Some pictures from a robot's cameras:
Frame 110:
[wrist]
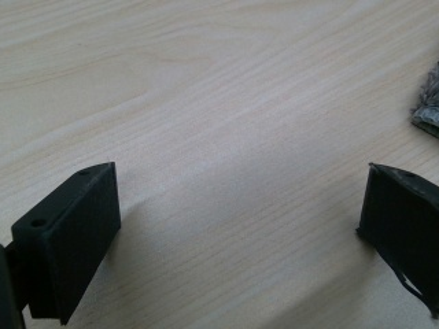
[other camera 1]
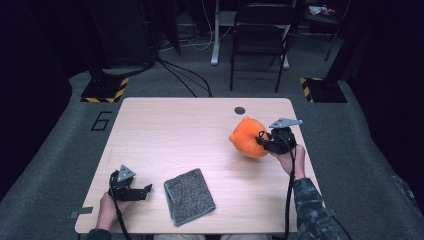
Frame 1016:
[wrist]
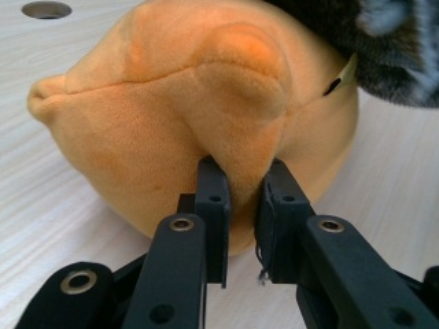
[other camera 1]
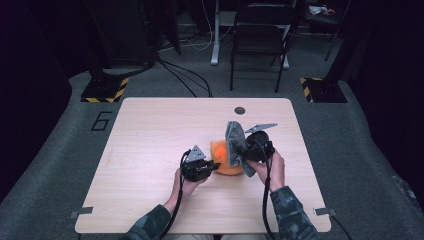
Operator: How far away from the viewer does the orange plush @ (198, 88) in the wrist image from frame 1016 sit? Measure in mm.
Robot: 93
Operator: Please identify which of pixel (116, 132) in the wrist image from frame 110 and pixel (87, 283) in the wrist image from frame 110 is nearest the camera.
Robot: pixel (87, 283) in the wrist image from frame 110
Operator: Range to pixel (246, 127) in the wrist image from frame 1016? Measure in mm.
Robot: 88
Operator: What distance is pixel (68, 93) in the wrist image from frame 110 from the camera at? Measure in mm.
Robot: 132
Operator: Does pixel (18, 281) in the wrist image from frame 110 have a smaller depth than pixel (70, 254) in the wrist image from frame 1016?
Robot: Yep
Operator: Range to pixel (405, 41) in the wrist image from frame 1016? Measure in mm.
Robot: 117
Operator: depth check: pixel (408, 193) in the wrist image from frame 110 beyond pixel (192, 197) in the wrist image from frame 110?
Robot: Nope
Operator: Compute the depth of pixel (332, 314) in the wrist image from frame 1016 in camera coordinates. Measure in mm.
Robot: 63
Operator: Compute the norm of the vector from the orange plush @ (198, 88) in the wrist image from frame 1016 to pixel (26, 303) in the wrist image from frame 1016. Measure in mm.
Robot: 123
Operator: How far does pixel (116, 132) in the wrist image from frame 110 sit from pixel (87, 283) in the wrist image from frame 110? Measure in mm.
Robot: 66
